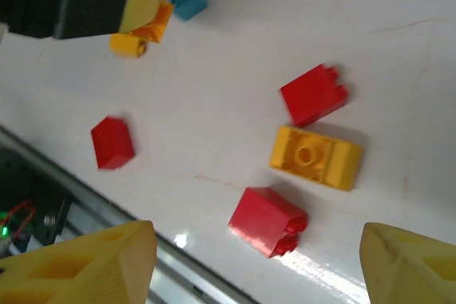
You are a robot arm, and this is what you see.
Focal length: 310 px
If a visual-servo error is the yellow lego at pixel (325,160)'s pixel position minus the yellow brick at pixel (126,45)'s, does the x part of that error point left or right?
=> Right
To push the yellow brick at pixel (126,45) away from the gripper, which side of it should your hand go on, right or left, as seen from the camera?
=> Right
Moving straight at a fixed speed, which of the red lego at pixel (267,220) or the yellow brick at pixel (126,45) would take the camera fewer seconds to touch?
=> The red lego
Would it be accurate to say the yellow brick at pixel (126,45) is farther from the camera than the red lego at pixel (267,220)?
=> Yes
